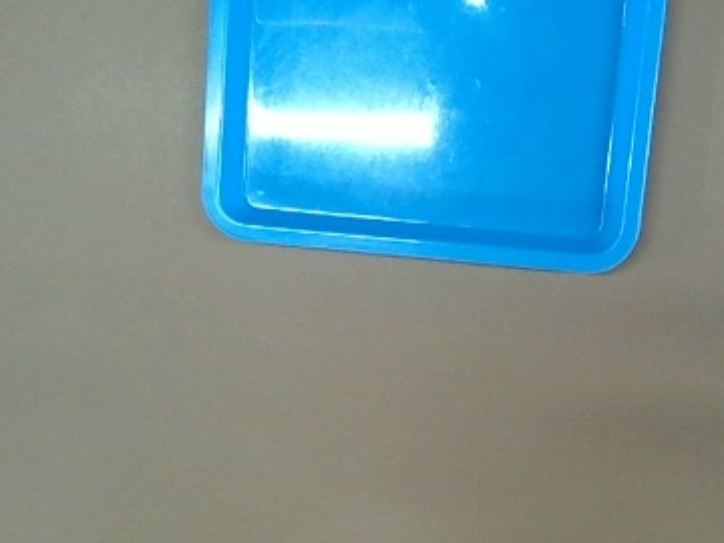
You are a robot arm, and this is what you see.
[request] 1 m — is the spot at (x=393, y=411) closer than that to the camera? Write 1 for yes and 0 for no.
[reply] 1
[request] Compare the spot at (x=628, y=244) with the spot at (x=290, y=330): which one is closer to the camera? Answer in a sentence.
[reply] The spot at (x=628, y=244) and the spot at (x=290, y=330) differ in depth, and the closer of them is the spot at (x=628, y=244).
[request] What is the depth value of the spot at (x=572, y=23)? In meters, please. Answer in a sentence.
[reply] Seen from the camera, the spot at (x=572, y=23) lies at a depth of 0.582 m.
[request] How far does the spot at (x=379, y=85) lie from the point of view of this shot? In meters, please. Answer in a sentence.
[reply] The spot at (x=379, y=85) has a depth from the camera of 0.614 m.
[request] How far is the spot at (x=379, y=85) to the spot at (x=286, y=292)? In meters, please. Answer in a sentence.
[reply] The direct distance between the spot at (x=379, y=85) and the spot at (x=286, y=292) works out to 0.180 m.
